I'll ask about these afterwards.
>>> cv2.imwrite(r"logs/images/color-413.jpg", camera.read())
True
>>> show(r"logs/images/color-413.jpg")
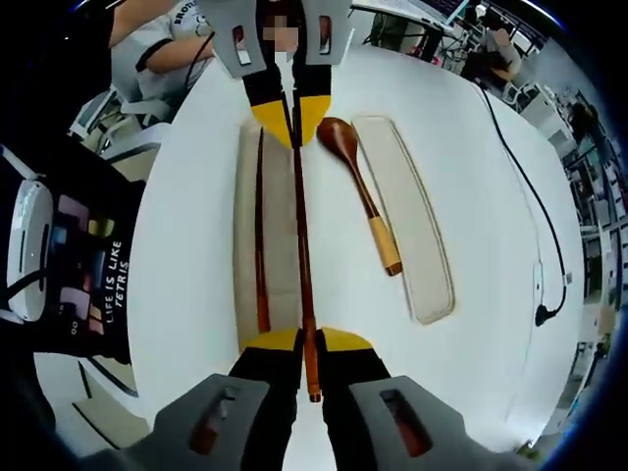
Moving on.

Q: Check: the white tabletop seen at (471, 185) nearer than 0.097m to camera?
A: No.
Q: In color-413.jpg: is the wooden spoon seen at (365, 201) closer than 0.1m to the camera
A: No.
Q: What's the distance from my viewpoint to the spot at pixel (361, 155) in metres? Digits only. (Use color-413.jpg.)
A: 0.20
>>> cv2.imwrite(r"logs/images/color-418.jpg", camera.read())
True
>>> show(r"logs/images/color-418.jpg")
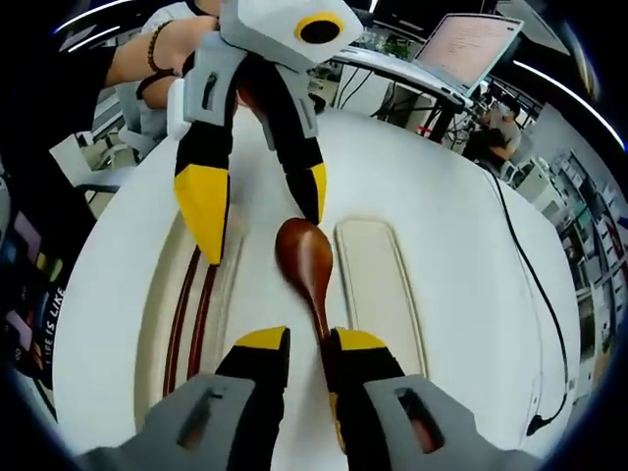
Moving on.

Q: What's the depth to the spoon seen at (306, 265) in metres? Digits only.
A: 0.13
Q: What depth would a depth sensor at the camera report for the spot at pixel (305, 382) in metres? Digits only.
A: 0.10
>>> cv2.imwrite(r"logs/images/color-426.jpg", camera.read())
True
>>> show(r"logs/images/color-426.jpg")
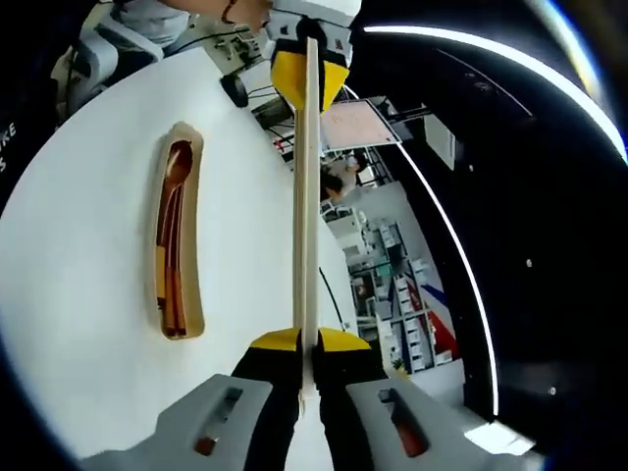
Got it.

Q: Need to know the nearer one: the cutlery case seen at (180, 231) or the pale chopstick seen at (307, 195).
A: pale chopstick
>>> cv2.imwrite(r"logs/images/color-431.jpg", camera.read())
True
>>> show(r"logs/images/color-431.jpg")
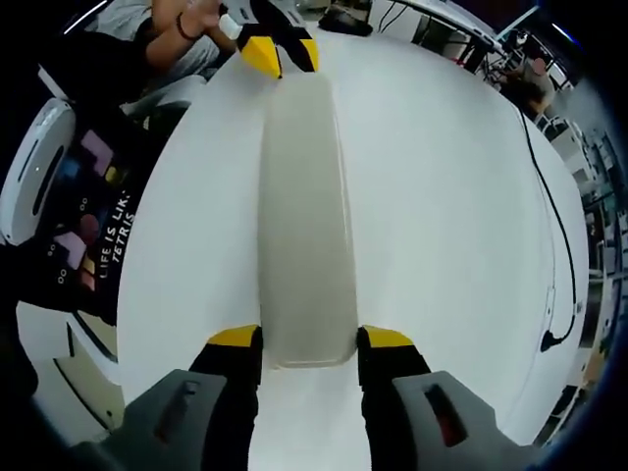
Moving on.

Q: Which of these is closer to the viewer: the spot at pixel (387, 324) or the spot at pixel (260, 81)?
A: spot at pixel (387, 324)
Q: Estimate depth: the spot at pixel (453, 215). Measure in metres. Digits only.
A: 0.16
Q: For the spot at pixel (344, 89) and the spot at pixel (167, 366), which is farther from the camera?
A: spot at pixel (344, 89)
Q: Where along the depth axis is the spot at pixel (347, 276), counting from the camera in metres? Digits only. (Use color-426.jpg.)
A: 1.09
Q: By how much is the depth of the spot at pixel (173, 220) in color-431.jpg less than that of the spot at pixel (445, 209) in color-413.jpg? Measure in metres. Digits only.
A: 0.04
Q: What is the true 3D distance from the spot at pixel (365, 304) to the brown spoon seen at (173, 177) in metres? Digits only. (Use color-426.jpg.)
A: 4.76
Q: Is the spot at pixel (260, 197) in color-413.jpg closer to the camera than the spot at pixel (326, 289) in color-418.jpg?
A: No.
